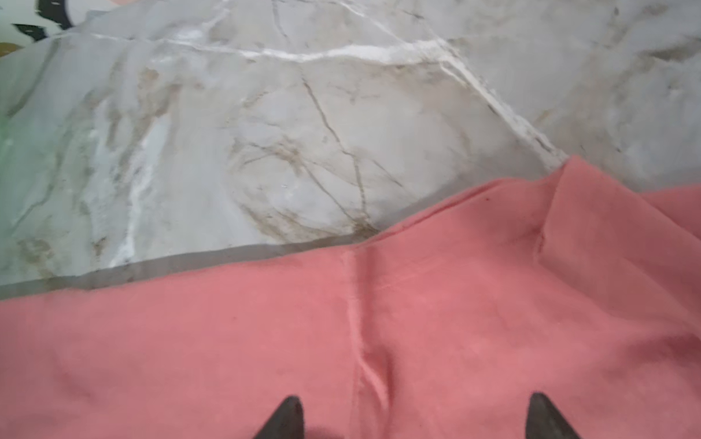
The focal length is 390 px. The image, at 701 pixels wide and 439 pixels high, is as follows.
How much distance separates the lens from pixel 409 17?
0.214 m

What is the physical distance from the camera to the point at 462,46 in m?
0.196

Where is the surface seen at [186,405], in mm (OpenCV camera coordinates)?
(-89, 97, 246)

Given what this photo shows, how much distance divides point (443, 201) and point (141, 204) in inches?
8.58

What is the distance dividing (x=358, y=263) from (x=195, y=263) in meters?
0.120

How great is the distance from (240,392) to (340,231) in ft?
0.318

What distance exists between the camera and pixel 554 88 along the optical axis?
16.9cm

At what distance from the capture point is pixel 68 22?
0.412 meters

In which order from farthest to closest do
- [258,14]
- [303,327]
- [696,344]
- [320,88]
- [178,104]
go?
[178,104] → [258,14] → [320,88] → [303,327] → [696,344]

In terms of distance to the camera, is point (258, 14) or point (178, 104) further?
point (178, 104)

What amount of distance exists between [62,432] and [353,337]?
21.7cm

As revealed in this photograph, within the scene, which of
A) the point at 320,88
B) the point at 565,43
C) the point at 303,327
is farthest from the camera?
the point at 320,88

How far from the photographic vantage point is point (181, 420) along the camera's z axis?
9.72 inches

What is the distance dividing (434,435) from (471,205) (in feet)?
0.318

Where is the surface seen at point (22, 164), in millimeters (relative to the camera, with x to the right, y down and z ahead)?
(-270, -45, 377)

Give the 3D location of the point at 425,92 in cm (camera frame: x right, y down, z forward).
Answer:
(4.1, -6.4, 20.2)

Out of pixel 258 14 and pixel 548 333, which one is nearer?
pixel 548 333

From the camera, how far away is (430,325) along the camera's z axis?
0.598 ft

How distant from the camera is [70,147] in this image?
13.68 inches

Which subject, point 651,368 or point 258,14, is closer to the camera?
point 651,368

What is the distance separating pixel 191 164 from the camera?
27.9cm

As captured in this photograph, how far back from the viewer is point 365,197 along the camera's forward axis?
211 millimetres

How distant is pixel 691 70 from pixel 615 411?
0.136 metres
